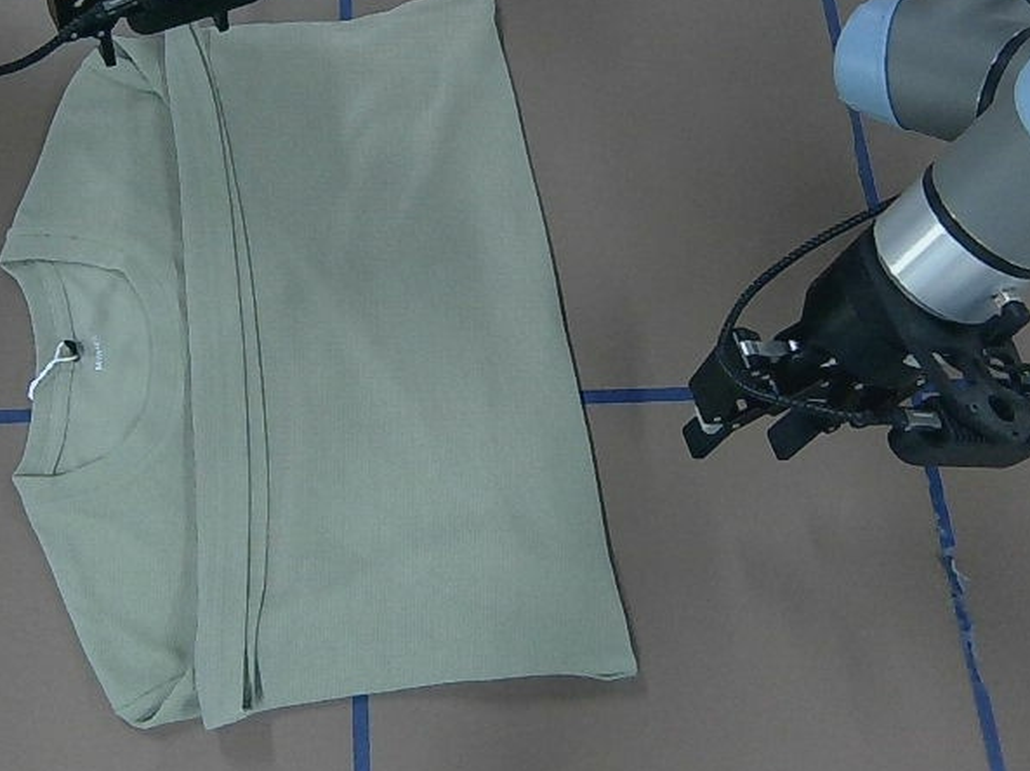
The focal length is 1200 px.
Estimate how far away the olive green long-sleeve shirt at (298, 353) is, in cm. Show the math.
Physical span ≈ 40.2 cm
Endpoints: (11, 385), (584, 321)
Span in the image = √((584 − 11)² + (385 − 321)²) = 577 px
Depth = focal length × physical span ÷ span in the image = 1200 × 40.2 ÷ 577 = 83.6 cm
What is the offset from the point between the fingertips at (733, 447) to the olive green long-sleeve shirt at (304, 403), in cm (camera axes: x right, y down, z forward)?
-27.5, -1.6, 8.1
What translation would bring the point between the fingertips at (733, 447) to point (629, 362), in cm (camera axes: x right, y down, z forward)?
-4.6, -4.2, 11.1
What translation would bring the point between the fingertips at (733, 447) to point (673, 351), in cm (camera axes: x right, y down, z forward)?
-1.4, -4.9, 11.8
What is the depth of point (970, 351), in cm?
59.6
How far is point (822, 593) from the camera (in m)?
0.80
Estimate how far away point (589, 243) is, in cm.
89.5
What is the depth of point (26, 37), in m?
0.95
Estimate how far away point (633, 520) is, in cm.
80.8
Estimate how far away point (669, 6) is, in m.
0.98
